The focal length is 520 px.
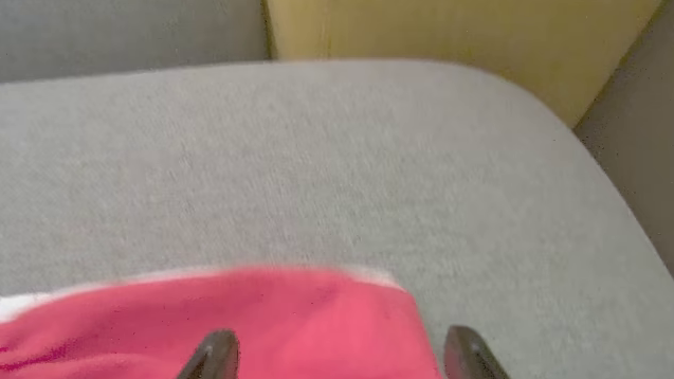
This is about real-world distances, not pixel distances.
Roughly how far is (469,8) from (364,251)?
237 millimetres

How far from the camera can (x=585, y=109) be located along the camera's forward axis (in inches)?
20.22

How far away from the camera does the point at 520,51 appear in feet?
1.402

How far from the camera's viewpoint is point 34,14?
392 mm

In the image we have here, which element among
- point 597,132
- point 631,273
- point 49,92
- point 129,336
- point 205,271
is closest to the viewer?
point 129,336

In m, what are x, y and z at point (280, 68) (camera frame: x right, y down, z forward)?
(-0.032, -0.066, 0.312)

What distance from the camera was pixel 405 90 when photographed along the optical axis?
31.5cm

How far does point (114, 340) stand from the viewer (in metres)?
0.169

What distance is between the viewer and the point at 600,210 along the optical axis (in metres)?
0.273

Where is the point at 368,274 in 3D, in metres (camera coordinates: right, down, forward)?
(0.013, 0.035, 0.215)

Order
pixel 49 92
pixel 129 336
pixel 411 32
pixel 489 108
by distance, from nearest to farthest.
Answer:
pixel 129 336 → pixel 49 92 → pixel 489 108 → pixel 411 32

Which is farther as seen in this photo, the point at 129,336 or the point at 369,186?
the point at 369,186

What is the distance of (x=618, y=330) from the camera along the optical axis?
218 mm

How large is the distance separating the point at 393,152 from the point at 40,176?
6.38 inches

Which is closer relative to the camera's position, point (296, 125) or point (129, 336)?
point (129, 336)

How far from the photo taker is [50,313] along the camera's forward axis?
16.8cm

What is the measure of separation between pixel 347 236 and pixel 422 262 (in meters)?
0.034

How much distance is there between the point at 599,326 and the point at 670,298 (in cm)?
4.9

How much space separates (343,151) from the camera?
0.265 m

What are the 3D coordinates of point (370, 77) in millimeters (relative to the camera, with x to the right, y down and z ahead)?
(19, -62, 320)

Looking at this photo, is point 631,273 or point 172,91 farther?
point 172,91

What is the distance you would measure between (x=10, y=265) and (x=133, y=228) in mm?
48

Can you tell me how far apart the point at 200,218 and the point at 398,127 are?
118mm
